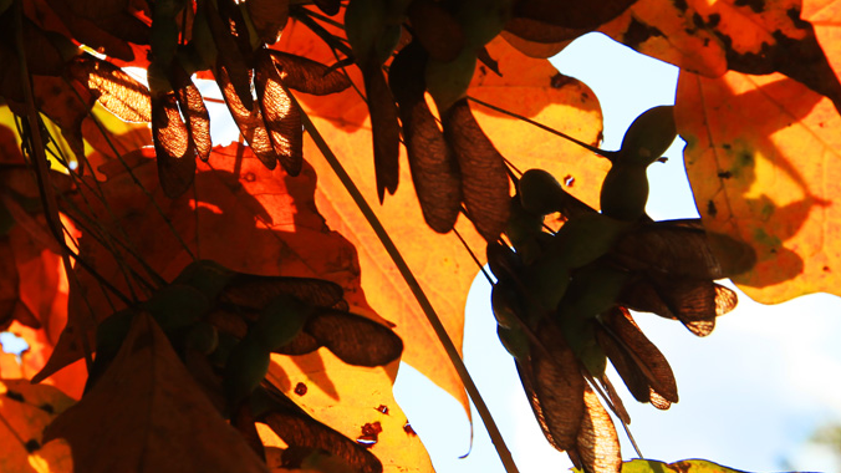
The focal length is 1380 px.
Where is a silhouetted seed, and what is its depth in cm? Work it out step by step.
Location: (424, 141)
Endpoints: (402, 50), (447, 230)
Size in pixels = √((447 − 402)² + (230 − 50)²) = 186 px
True size ≈ 2.4 cm
Distance = focal length × true size / size in pixels = 1380 × 2.4 / 186 = 17.8 cm
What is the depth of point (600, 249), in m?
0.181
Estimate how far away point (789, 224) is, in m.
0.218
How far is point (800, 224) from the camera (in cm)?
21.9
